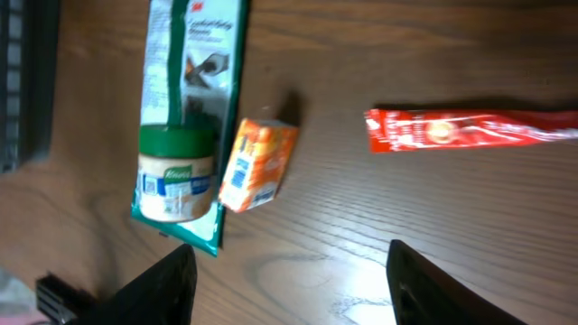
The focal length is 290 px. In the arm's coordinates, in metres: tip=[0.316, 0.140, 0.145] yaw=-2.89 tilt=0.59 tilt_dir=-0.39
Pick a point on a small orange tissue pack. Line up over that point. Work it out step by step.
Small orange tissue pack: pixel (265, 138)
Going straight down, the gripper lands at: (380, 190)
Gap right in the picture ~ -0.075 m
Gap up in the picture ~ 0.040 m
Picture right, in the arm's axes = (cos(yaw), sin(yaw)) = (cos(-2.89), sin(-2.89)) = (-0.969, -0.249)
Picture up, in the arm's axes = (-sin(yaw), cos(yaw)) = (0.249, -0.969)
Move = gap right * picture right + gap up * picture up = -0.075 * (-0.969, -0.249) + 0.040 * (0.249, -0.969) = (0.083, -0.020) m
Target = tip + move = (0.316, 0.140) + (0.083, -0.020) = (0.399, 0.120) m
Length of the move = sqrt(0.083**2 + (-0.020)**2) = 0.085 m
Lined up before moving (within 0.02 m)? 0.085 >= 0.02, so no
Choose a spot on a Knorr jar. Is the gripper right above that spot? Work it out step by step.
Knorr jar: pixel (175, 147)
Going straight down, the gripper lands at: (380, 190)
Gap right in the picture ~ -0.157 m
Gap up in the picture ~ 0.032 m
Picture right, in the arm's axes = (cos(yaw), sin(yaw)) = (cos(-2.89), sin(-2.89)) = (-0.969, -0.249)
Picture up, in the arm's axes = (-sin(yaw), cos(yaw)) = (0.249, -0.969)
Move = gap right * picture right + gap up * picture up = -0.157 * (-0.969, -0.249) + 0.032 * (0.249, -0.969) = (0.160, 0.008) m
Target = tip + move = (0.316, 0.140) + (0.160, 0.008) = (0.476, 0.148) m
Length of the move = sqrt(0.160**2 + 0.008**2) = 0.160 m
Lined up (within 0.02 m)? 0.160 >= 0.02, so no
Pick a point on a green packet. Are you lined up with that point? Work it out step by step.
Green packet: pixel (193, 57)
Going straight down, the gripper lands at: (380, 190)
Gap right in the picture ~ -0.180 m
Gap up in the picture ~ 0.120 m
Picture right, in the arm's axes = (cos(yaw), sin(yaw)) = (cos(-2.89), sin(-2.89)) = (-0.969, -0.249)
Picture up, in the arm's axes = (-sin(yaw), cos(yaw)) = (0.249, -0.969)
Move = gap right * picture right + gap up * picture up = -0.180 * (-0.969, -0.249) + 0.120 * (0.249, -0.969) = (0.204, -0.071) m
Target = tip + move = (0.316, 0.140) + (0.204, -0.071) = (0.520, 0.069) m
Length of the move = sqrt(0.204**2 + (-0.071)**2) = 0.216 m
Lined up (within 0.02 m)? 0.216 >= 0.02, so no
